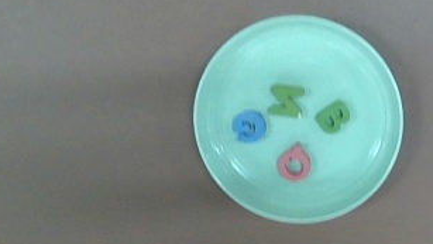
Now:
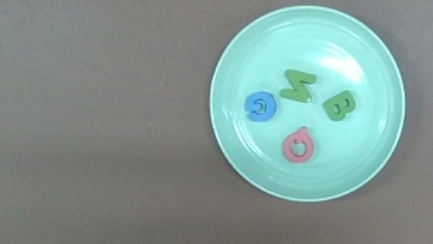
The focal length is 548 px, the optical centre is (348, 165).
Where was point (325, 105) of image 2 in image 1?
[317, 117]
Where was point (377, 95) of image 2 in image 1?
[372, 103]
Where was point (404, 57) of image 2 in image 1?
[396, 58]
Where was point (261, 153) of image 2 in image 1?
[255, 175]
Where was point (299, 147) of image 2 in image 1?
[295, 164]
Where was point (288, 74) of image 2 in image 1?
[274, 89]
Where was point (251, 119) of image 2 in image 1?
[241, 141]
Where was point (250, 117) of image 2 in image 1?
[239, 139]
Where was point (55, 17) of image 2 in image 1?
[17, 54]
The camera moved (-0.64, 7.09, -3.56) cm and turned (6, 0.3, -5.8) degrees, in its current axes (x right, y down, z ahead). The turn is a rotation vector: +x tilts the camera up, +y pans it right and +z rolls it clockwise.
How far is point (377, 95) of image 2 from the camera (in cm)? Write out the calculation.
Match in image 1: (372, 103)
Lens distortion: small
With the camera's turn undone = (372, 103) rotated by (-6, -0.3, 5.8) degrees = (372, 163)
Shift in y = 163 - 95 = 68 px
Pixels from centre = 163 - 165 = -2 px
Depth = (focal length · move down - pixels from centre · move ahead) / shift = (548 · 7.09 - (-2) · (-3.56)) / 68 = (3885.32 - 7.12) / 68 = 3878.2 / 68 = 57.0 cm
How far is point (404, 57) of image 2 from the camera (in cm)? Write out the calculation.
Match in image 1: (396, 58)
Lens distortion: small
With the camera's turn undone = (396, 58) rotated by (-6, -0.3, 5.8) degrees = (400, 122)
Shift in y = 122 - 57 = 65 px
Pixels from centre = 122 - 165 = -43 px
Depth = (focal length · move down - pixels from centre · move ahead) / shift = (548 · 7.09 - (-43) · (-3.56)) / 65 = (3885.32 - 153.08) / 65 = 3732.24 / 65 = 57.4 cm
